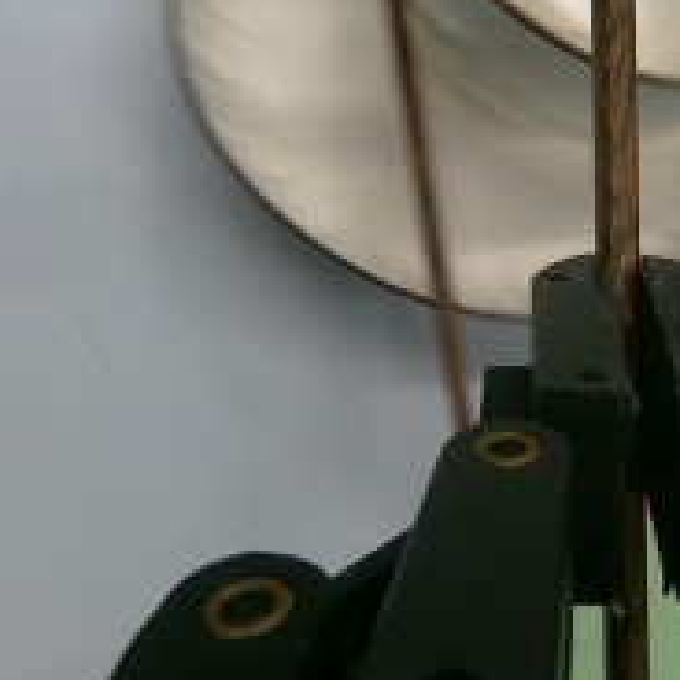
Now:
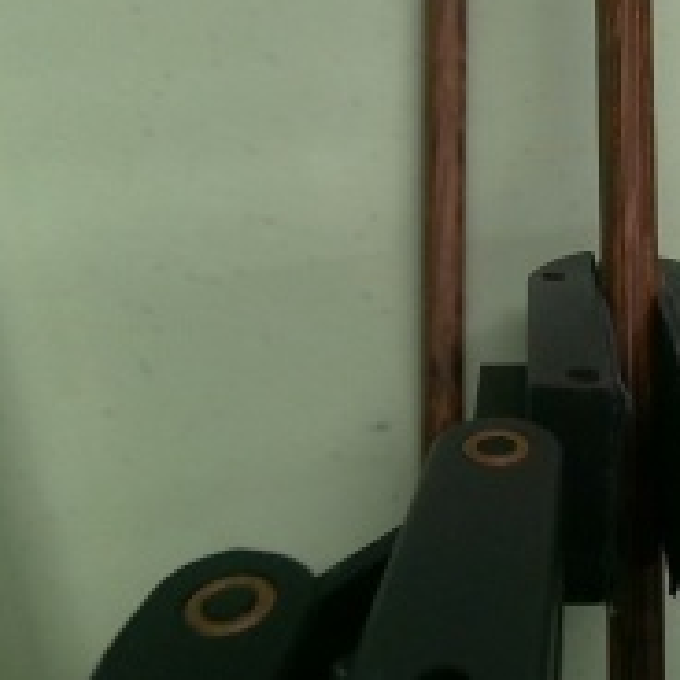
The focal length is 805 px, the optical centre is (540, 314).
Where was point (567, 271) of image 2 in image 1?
on the gripper
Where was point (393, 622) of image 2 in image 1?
on the gripper
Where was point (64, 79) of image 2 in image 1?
out of view
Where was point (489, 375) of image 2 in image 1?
on the gripper
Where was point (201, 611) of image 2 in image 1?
on the gripper
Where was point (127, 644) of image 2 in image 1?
on the gripper
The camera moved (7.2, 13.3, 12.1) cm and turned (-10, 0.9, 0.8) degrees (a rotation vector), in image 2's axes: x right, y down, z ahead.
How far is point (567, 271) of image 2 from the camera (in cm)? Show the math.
Same point in image 1: it moves with the camera, so can't triangulate
Depth ≈ 9.4 cm
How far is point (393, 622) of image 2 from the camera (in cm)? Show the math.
Same point in image 1: it moves with the camera, so can't triangulate
Depth ≈ 5.4 cm
